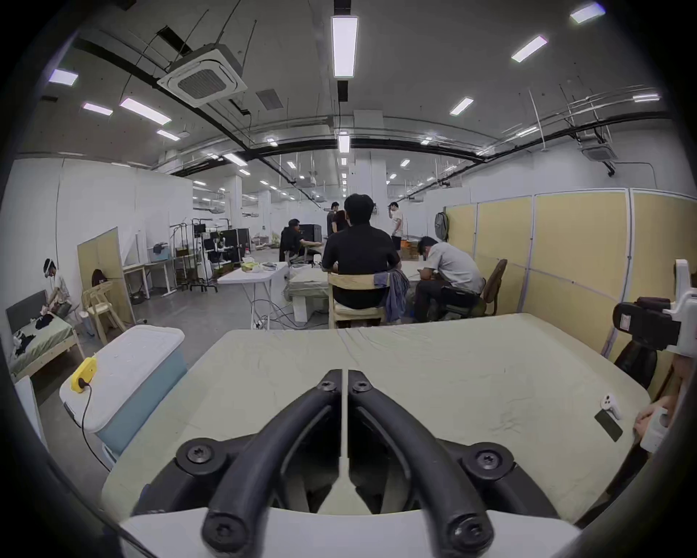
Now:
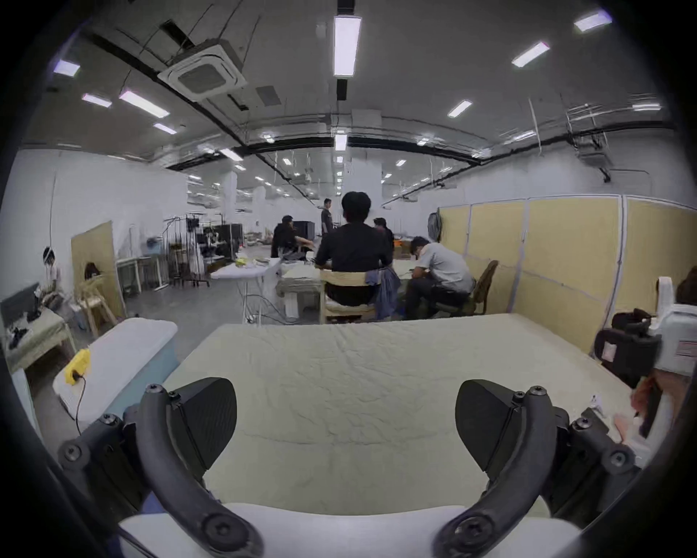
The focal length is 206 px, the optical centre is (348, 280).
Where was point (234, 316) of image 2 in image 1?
[242, 322]
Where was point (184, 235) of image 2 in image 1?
[191, 241]
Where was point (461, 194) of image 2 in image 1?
[467, 192]
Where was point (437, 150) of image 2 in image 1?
[441, 149]
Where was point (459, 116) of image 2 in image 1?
[461, 113]
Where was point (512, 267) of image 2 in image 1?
[521, 266]
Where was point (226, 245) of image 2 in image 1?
[233, 249]
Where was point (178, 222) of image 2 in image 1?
[185, 228]
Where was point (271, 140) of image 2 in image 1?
[275, 143]
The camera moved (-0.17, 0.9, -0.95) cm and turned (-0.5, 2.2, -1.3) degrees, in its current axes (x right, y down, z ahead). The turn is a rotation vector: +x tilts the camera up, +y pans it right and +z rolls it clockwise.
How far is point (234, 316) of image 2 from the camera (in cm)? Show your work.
Match in image 1: (242, 322)
Lens distortion: too large to triangulate
Depth ≈ 232.7 cm
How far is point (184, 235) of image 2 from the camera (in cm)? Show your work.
Match in image 1: (191, 241)
Lens distortion: too large to triangulate
Depth ≈ 432.7 cm
